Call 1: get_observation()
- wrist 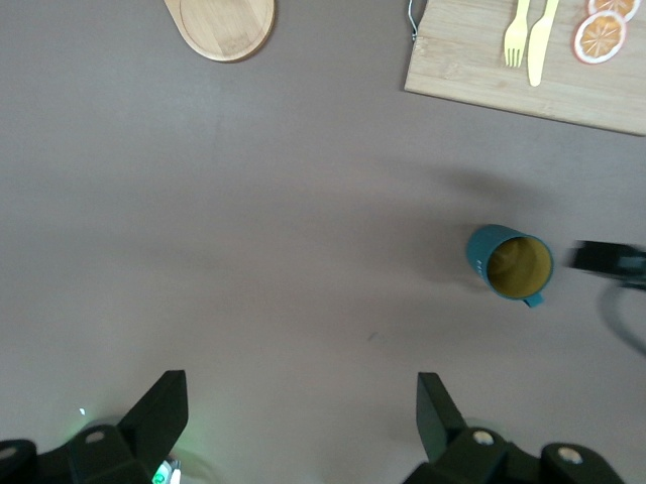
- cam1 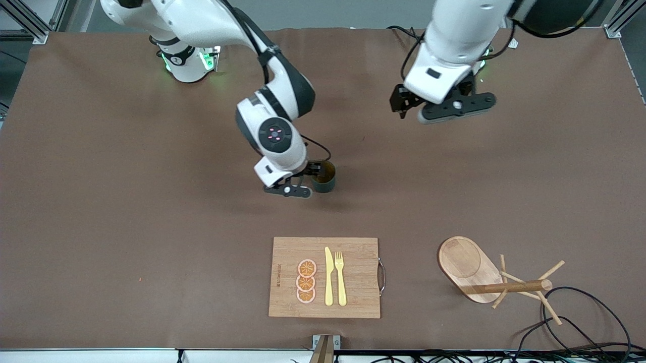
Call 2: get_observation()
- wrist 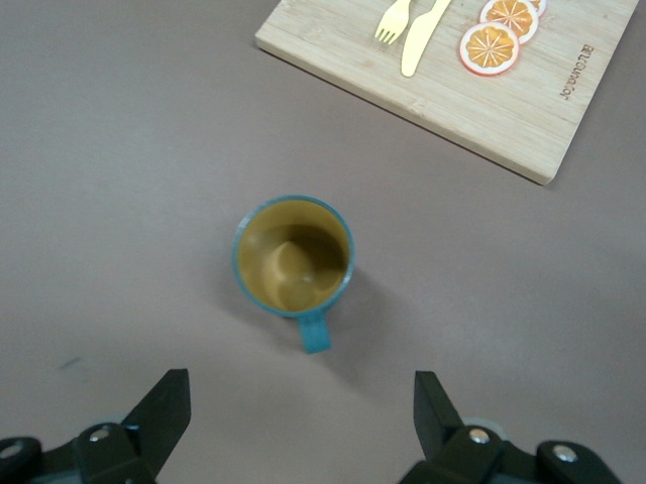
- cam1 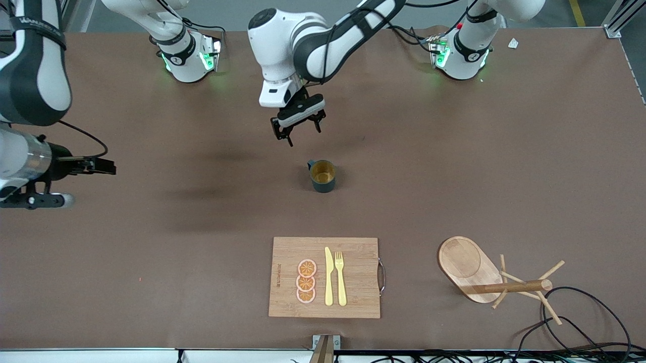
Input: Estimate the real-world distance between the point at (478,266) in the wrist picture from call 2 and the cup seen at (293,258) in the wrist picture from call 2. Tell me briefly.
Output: approx 17 cm
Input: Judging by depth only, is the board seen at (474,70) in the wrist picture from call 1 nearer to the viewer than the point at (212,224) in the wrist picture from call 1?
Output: Yes
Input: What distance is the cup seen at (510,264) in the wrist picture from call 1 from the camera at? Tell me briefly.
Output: Maybe 55 cm.
